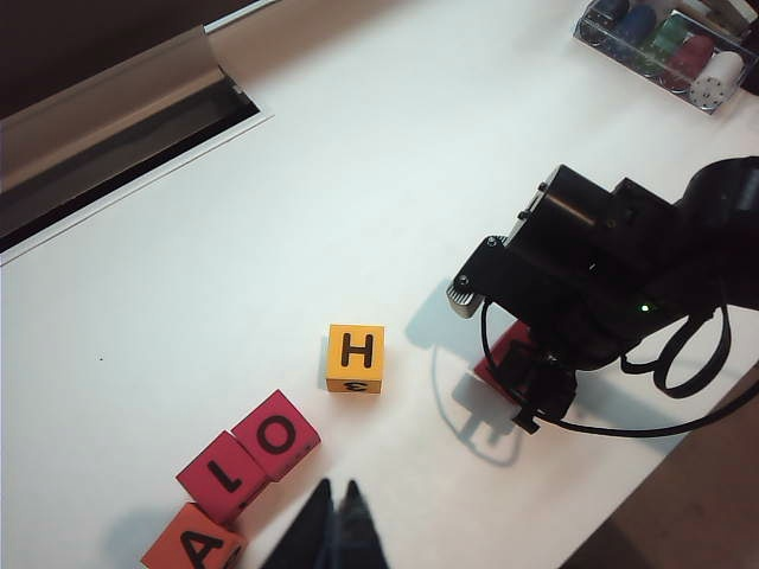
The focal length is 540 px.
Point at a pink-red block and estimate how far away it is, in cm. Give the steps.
Position in the image: (222, 479)
Opposite edges: (199, 454), (247, 504)
Size in pixels = sqrt((247 - 199)^2 + (504 - 454)^2) = 69 px
Physical size: about 5.7 cm
Distance = focal length * physical size / size in pixels = 540 * 5.7 / 69 = 44.6 cm
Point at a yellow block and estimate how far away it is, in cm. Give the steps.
Position in the image: (357, 346)
Opposite edges: (354, 391), (356, 324)
Size in pixels = sqrt((356 - 354)^2 + (391 - 324)^2) = 67 px
Physical size: about 6.1 cm
Distance = focal length * physical size / size in pixels = 540 * 6.1 / 67 = 49.2 cm
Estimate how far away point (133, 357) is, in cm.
52.2
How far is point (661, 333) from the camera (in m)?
0.55
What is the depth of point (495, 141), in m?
0.65
